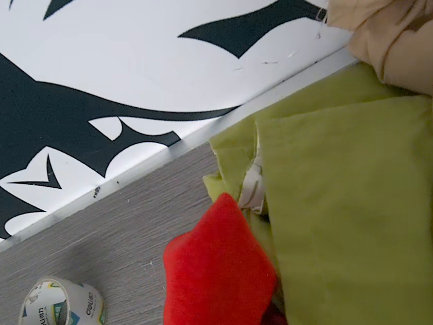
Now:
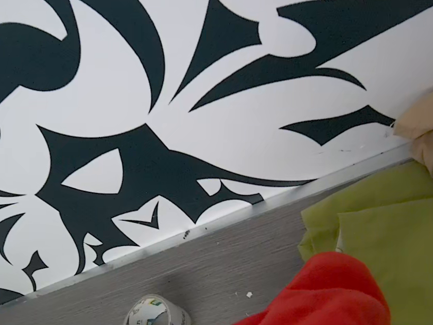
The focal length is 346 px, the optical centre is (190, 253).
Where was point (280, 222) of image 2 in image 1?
[198, 166]
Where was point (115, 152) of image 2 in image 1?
out of view
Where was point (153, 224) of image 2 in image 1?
[53, 183]
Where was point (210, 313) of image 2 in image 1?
[124, 290]
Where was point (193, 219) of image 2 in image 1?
[101, 172]
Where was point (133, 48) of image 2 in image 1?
out of view
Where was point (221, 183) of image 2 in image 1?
[122, 123]
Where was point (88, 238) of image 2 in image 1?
out of view
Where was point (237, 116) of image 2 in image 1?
[116, 21]
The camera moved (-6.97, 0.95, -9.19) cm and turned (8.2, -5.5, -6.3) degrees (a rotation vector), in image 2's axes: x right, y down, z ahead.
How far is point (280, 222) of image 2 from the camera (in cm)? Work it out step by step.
In image 1: (198, 166)
Lens distortion: small, but non-square pixels can throw off triangulation
Depth by eye ≈ 45.7 cm
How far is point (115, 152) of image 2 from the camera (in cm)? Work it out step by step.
In image 1: out of view, so can't triangulate
Depth by eye ≈ 46.0 cm
